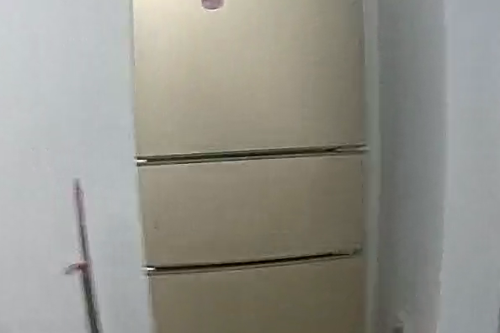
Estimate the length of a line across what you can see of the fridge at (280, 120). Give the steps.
Actual size ≈ 51.4 cm
Edges: (135, 124), (364, 119)
Size in the image = √((364 - 135)² + (124 - 119)²) = 229 px
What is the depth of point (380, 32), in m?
1.652
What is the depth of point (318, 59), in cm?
112.7
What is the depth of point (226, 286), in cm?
117.8
